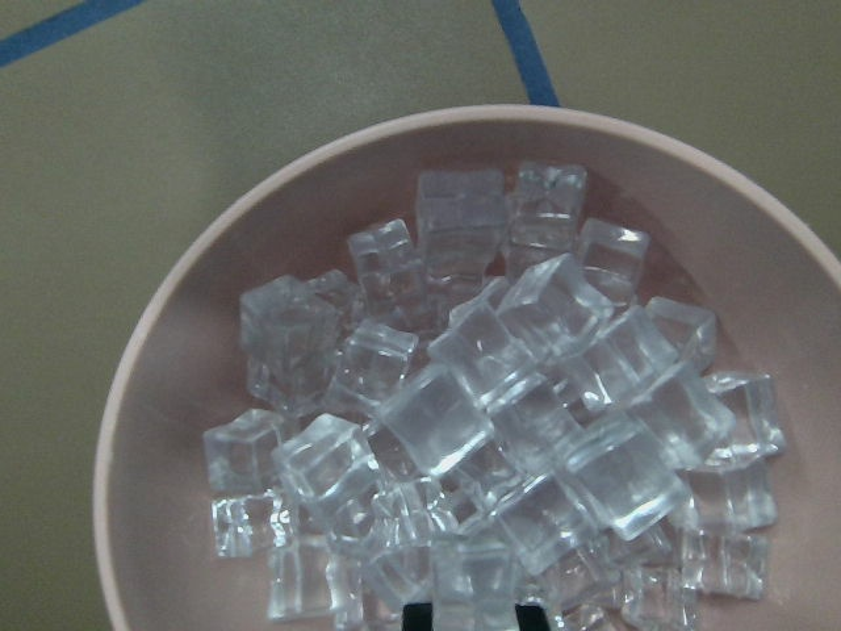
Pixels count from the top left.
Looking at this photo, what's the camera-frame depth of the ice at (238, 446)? 19cm.
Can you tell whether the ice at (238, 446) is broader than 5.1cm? No.
